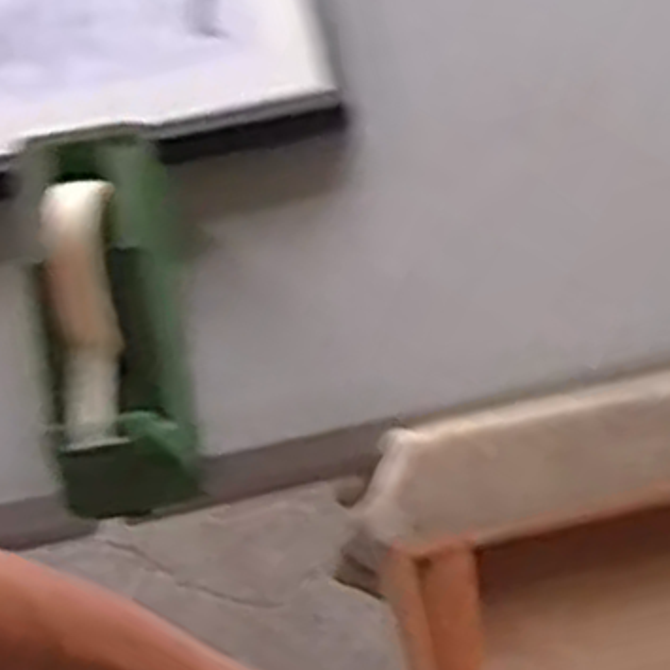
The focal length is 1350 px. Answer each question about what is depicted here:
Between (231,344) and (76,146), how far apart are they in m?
0.147

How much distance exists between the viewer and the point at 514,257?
85.5 centimetres

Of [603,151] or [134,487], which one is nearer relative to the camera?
[134,487]

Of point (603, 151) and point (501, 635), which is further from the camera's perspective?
point (603, 151)

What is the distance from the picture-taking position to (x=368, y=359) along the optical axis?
2.681 ft

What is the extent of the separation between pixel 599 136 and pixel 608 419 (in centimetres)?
21.0

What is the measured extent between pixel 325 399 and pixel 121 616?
356 mm

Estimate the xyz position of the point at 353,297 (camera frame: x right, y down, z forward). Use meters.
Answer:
(0.012, -0.023, 0.830)

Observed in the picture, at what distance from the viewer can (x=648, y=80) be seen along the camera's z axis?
33.91 inches

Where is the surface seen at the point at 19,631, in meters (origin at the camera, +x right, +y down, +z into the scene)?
(-0.100, 0.094, 0.429)

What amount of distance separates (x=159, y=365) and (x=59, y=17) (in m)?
0.302

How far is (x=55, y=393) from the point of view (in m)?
0.735

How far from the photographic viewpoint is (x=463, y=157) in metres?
0.870

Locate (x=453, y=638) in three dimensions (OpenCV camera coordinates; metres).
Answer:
(0.060, 0.152, 0.670)

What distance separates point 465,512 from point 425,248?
0.624ft

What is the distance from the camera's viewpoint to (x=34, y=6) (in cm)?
91.7

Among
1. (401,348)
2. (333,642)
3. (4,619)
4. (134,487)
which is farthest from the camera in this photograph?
(333,642)

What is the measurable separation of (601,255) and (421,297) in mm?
128

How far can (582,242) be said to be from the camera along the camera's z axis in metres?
0.868

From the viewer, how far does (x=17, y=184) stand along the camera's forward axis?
802 millimetres

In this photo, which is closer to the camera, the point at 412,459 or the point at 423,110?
the point at 412,459

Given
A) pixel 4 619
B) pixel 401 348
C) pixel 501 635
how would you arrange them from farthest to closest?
pixel 401 348
pixel 501 635
pixel 4 619

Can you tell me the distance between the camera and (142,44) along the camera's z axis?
2.956 feet
